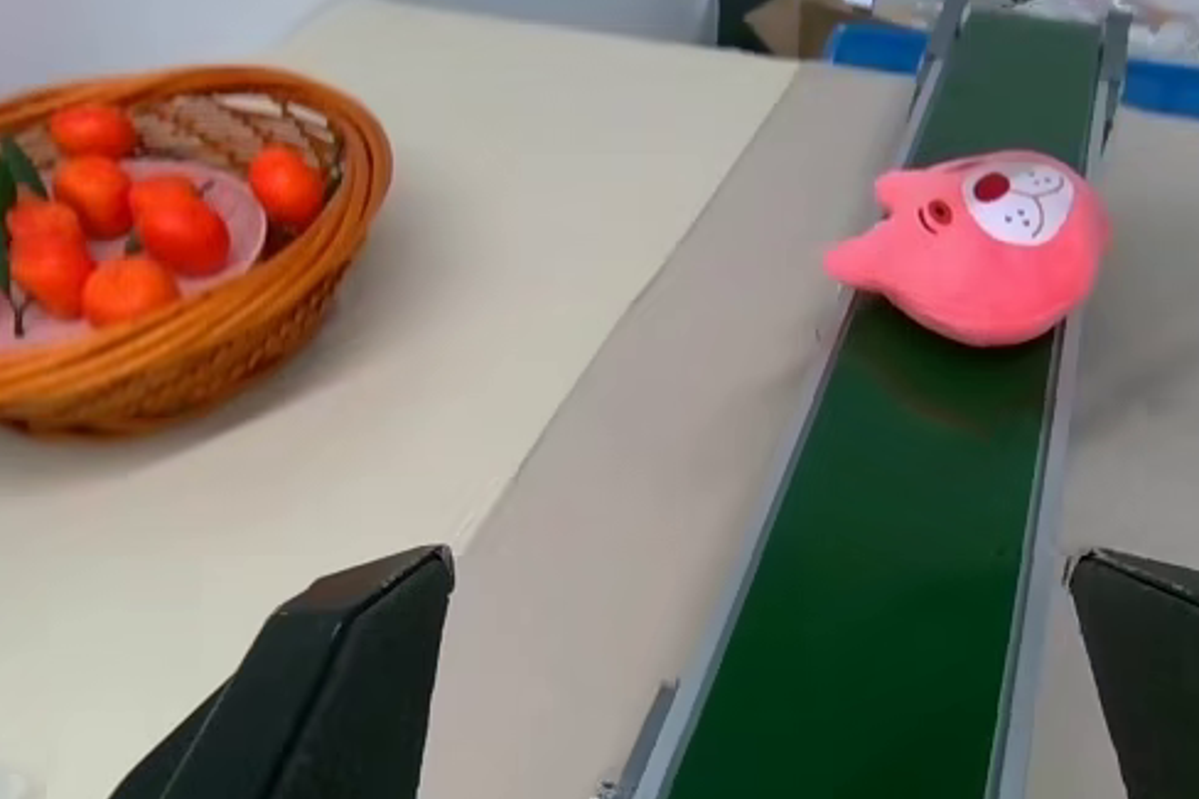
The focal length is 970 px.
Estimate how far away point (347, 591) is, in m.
0.084
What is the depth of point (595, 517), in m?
0.397
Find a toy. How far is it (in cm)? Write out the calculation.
Position in the image: (986, 244)
Endpoints: (878, 183), (1086, 294)
Size in the image = sqrt((1086 - 878)^2 + (294 - 183)^2) = 236 px
Actual size: about 9.2 cm
Distance = focal length * actual size / size in the image = 970 * 9.2 / 236 = 37.8 cm
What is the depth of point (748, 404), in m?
0.437
